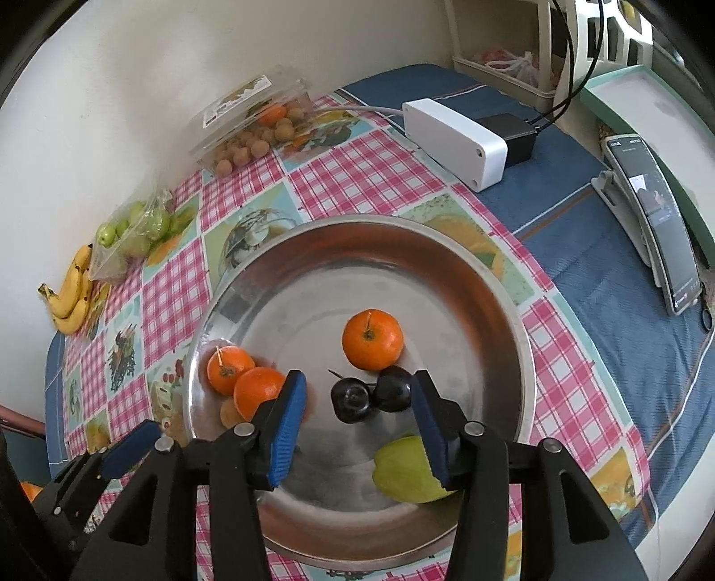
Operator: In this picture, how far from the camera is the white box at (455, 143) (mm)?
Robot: 190 mm
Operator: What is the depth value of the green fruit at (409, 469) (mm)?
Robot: 118 mm
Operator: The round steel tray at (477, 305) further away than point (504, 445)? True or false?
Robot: true
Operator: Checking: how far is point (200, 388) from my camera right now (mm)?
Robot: 179 mm
